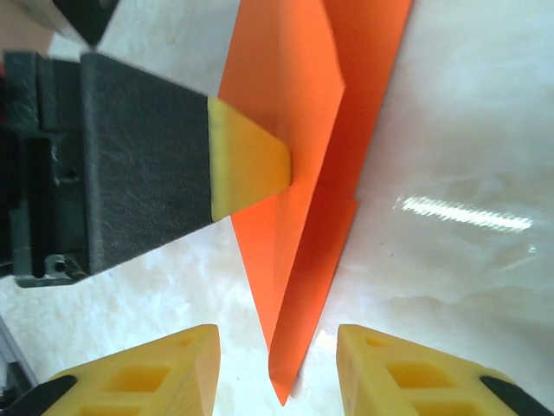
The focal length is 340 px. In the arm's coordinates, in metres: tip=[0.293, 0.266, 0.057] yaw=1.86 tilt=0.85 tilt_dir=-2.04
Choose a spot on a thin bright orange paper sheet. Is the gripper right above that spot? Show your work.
Thin bright orange paper sheet: at (325, 113)
Where the gripper would land: (357, 313)
Offset right in the picture ≈ 0.009 m (measured in the arm's xy plane; from this camera angle, the point appears left of the landing spot)
Offset up in the picture ≈ 0.066 m
Picture right, in the arm's axes = (cos(yaw), sin(yaw)) = (cos(1.86), sin(1.86)) = (-0.285, 0.958)
Picture up, in the arm's axes = (-sin(yaw), cos(yaw)) = (-0.958, -0.285)
Move = offset right × picture right + offset up × picture up = 0.009 × (-0.285, 0.958) + 0.066 × (-0.958, -0.285) = (-0.066, -0.010) m
New position = tip + move = (0.293, 0.266) + (-0.066, -0.010) = (0.227, 0.256) m
Length of the move = √((-0.066)² + (-0.010)²) = 0.067 m
Lined up (within 0.02 m)? 0.067 ≥ 0.02, so no
